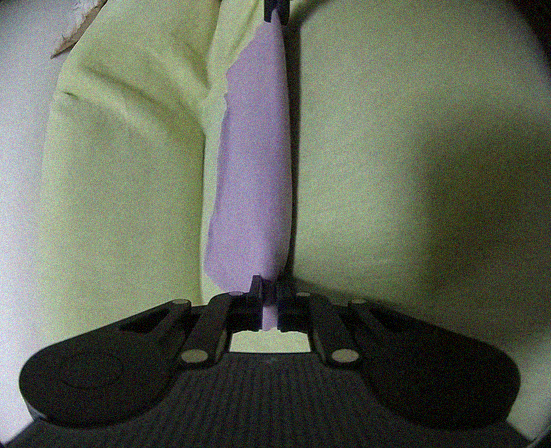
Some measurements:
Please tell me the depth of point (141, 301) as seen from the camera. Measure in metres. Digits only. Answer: 0.514
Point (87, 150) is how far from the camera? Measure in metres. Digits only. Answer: 0.460
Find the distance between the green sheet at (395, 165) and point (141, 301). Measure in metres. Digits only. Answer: 0.570
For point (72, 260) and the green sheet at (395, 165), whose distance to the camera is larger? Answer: point (72, 260)
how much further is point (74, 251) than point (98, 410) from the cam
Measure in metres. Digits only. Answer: 0.420
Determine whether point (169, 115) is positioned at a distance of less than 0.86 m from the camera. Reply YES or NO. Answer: YES
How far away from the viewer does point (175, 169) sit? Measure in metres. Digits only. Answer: 0.549
